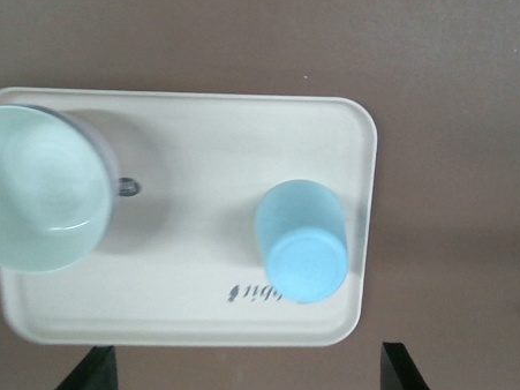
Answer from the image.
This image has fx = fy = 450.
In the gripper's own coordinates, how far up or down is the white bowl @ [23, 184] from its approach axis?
1.8 inches up
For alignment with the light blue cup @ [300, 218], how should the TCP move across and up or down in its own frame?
1.0 inches right, 1.1 inches up
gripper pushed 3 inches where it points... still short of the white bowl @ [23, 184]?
Yes
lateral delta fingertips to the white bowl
7.3 inches left
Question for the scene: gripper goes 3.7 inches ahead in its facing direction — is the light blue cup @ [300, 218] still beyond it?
Yes
